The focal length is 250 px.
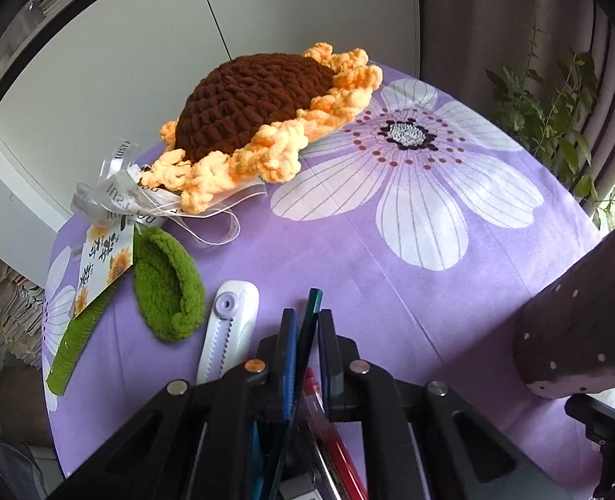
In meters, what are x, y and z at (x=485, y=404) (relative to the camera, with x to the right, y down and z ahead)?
(0.094, 0.081, 0.090)

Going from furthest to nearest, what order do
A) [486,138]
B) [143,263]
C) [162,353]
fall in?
[486,138] > [143,263] > [162,353]

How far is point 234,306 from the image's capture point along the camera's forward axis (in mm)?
127

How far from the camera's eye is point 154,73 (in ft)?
1.088

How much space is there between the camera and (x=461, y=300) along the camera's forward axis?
0.122 meters

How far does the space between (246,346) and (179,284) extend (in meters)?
0.054

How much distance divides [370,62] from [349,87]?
23.0 centimetres

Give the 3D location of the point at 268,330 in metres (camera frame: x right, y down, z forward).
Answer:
(-0.022, 0.045, 0.136)

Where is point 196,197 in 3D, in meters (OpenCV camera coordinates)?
(-0.063, -0.030, 0.132)

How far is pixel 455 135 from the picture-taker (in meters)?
0.189

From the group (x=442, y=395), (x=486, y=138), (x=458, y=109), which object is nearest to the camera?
(x=442, y=395)

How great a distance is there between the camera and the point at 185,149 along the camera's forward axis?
16.3cm

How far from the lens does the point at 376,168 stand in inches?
7.18

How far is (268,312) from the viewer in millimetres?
141

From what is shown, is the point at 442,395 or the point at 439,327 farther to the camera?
the point at 439,327

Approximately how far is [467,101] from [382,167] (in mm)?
685

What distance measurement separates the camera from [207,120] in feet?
0.465

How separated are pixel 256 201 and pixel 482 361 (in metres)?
0.184

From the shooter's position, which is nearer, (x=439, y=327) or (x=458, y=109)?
(x=439, y=327)

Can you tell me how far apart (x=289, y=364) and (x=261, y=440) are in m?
0.055

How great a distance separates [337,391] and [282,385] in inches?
0.69

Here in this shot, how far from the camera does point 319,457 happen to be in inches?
3.52

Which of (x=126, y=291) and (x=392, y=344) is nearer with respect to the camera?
(x=392, y=344)
